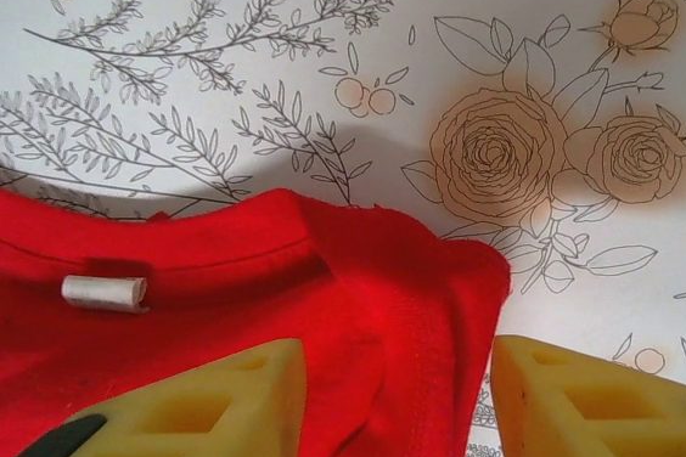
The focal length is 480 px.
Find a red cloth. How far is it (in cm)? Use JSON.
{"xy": [391, 305], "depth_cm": 12.8}
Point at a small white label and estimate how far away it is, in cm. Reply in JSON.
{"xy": [119, 294], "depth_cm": 14.5}
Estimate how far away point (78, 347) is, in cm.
14.6
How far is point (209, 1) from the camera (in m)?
0.150
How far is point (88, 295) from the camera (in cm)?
14.7
